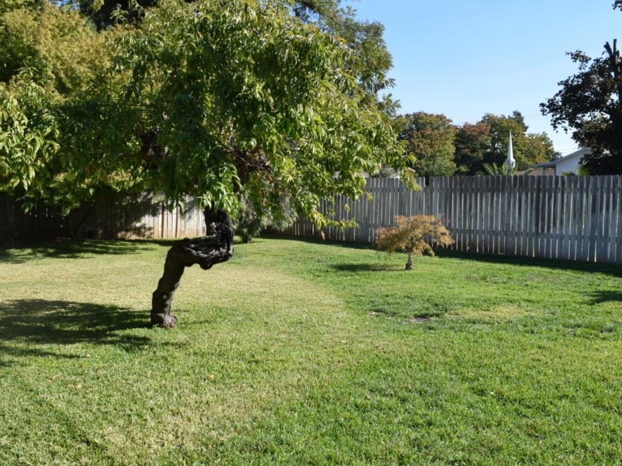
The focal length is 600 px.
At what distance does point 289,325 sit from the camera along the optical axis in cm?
682

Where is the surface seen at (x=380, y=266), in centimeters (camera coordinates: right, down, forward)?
(135, 65, 1167)

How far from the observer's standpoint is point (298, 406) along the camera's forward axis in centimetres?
430

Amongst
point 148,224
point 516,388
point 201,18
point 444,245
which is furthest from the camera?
point 148,224

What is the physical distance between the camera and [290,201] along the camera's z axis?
6.44 metres

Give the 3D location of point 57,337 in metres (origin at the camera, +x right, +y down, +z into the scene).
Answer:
(-2.67, 1.10, 6.34)

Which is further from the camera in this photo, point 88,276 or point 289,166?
point 88,276

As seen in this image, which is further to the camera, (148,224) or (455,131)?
(455,131)

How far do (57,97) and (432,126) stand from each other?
39530mm

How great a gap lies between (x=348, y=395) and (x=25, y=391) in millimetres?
2475

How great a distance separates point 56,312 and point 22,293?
1768 millimetres

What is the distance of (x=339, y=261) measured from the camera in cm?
1249

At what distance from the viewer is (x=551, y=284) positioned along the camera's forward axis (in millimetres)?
9426

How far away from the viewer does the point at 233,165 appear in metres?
5.71

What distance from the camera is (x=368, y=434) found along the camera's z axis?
3.78 metres

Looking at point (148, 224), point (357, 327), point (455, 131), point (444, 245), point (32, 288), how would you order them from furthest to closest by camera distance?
point (455, 131)
point (148, 224)
point (444, 245)
point (32, 288)
point (357, 327)

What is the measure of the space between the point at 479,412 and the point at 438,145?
4204cm

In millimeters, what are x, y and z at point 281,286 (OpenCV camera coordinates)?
(-465, 845, 9529)

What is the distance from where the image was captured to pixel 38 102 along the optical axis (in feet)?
18.8

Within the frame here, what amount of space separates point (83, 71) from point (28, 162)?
8.60 meters

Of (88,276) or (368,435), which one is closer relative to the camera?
(368,435)

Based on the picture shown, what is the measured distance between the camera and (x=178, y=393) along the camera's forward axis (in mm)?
4585

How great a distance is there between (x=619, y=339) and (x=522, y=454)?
3128 mm
